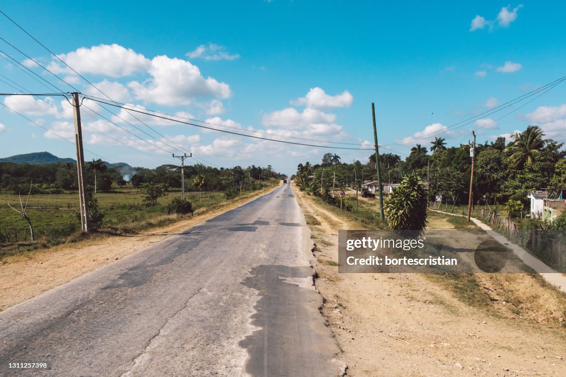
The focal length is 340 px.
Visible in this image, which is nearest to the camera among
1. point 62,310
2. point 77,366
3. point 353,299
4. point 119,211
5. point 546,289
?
point 77,366

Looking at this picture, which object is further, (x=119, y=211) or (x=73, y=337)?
(x=119, y=211)

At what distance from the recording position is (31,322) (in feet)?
21.5

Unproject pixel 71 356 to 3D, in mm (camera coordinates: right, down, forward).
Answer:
(-3341, 2651, 5363)

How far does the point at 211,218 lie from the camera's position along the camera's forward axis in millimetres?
25797

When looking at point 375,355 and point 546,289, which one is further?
point 546,289

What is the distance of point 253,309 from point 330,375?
9.49ft

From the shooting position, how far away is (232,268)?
11.3 m

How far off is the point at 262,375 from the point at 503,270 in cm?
1439

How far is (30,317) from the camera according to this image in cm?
683

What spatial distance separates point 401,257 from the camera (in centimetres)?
1530

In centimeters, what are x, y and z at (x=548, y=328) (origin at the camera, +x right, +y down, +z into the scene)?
(644, 340, 824)

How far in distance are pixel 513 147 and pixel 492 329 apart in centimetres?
6082

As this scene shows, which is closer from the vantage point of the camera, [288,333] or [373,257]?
[288,333]

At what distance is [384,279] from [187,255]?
726 cm

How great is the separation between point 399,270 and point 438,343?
6.58 m

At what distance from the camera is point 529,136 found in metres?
55.2

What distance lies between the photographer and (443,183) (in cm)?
5669

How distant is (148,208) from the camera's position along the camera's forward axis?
46.8 m

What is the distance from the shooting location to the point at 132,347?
224 inches

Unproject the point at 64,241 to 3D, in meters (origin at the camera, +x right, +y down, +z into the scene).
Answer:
(-9.80, 2.37, 15.26)

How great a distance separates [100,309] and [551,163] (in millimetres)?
60685

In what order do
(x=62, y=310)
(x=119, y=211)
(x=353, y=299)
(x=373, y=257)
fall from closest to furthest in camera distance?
(x=62, y=310) < (x=353, y=299) < (x=373, y=257) < (x=119, y=211)
